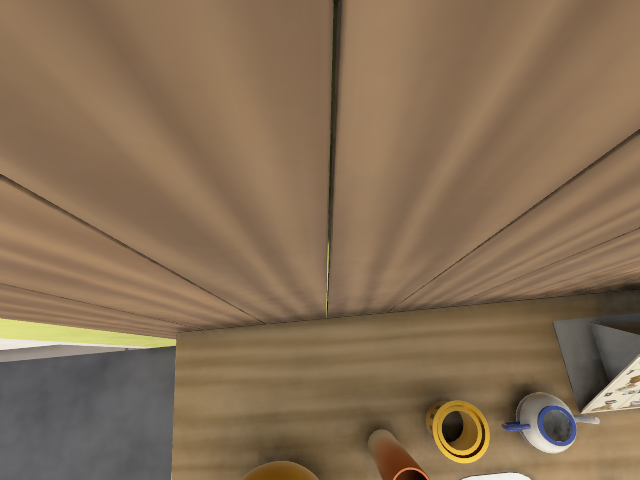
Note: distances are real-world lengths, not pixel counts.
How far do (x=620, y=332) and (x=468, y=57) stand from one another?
2.861 feet

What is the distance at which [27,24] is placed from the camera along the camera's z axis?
0.306 ft

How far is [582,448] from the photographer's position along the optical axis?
0.734 m

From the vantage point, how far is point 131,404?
4.579 ft

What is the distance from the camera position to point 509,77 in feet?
0.421

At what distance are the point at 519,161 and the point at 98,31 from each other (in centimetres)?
19.2

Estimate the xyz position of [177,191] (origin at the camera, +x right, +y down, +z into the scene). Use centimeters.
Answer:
(-7.5, -2.6, 18.7)

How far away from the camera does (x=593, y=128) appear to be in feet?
0.544

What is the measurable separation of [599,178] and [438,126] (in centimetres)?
14.1

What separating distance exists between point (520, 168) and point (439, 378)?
69.4 cm

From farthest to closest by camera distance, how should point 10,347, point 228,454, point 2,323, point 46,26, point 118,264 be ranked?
point 10,347 → point 228,454 → point 2,323 → point 118,264 → point 46,26

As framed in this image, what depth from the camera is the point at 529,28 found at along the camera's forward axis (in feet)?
0.357

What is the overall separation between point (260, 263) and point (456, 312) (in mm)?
632

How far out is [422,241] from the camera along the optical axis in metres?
0.316

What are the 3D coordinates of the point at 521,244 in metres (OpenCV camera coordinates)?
(0.204, 0.005, 0.358)

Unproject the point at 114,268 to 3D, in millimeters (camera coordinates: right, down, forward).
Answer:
(-179, 25, 309)

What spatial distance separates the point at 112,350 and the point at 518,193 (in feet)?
5.414

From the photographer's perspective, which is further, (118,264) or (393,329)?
(393,329)

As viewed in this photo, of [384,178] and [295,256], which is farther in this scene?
[295,256]

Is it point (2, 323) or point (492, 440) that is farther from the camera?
point (492, 440)

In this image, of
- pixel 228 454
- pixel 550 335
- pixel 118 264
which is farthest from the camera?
pixel 550 335

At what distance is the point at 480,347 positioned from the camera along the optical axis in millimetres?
800

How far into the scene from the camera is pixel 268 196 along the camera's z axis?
20.3cm
